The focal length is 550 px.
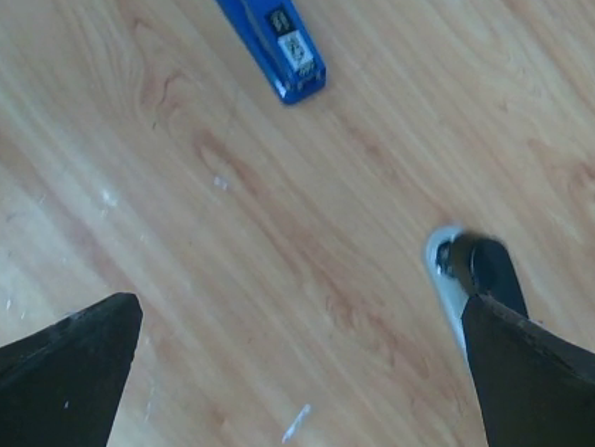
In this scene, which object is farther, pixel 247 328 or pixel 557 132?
pixel 557 132

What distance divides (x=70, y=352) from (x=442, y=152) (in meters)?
0.298

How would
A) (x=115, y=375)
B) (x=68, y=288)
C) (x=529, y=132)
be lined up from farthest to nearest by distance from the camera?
(x=529, y=132), (x=68, y=288), (x=115, y=375)

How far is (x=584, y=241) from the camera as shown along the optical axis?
0.369 meters

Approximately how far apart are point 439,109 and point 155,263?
0.209m

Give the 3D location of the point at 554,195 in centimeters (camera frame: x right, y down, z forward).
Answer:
(17.6, -1.9, 37.0)

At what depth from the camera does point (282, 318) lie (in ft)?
1.133

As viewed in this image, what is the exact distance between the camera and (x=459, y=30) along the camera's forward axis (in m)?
0.371

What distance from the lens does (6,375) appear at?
0.303ft

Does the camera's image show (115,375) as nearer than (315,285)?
Yes

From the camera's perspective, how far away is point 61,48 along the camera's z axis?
0.344 meters

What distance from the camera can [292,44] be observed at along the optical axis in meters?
0.319

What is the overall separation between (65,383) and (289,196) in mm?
249

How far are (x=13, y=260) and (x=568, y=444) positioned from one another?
1.064 feet

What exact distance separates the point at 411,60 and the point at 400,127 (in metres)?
0.046

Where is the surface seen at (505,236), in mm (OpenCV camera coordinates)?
(140, 9, 364)

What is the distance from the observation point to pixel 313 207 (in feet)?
1.156

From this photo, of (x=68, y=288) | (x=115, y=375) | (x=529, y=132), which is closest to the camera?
(x=115, y=375)

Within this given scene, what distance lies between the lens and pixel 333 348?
347mm

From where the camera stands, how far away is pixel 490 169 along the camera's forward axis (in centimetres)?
36.6

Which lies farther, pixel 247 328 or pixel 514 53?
pixel 514 53

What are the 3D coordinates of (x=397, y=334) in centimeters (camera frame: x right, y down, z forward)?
(6.5, 7.1, 35.2)

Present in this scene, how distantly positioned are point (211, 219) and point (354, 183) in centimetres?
9.4
